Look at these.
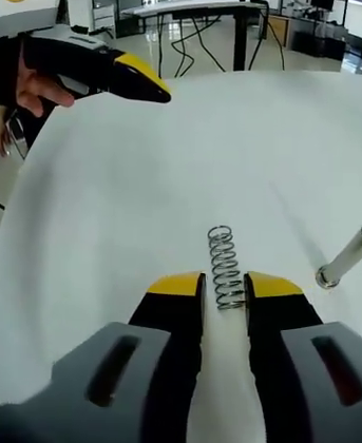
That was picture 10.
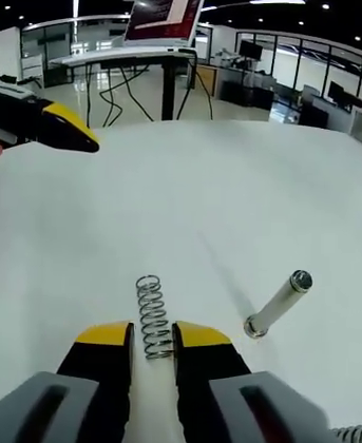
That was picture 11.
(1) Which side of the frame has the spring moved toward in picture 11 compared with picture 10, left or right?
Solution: Left
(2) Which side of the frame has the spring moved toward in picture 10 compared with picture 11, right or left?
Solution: Right
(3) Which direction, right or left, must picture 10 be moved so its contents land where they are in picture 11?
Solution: Left
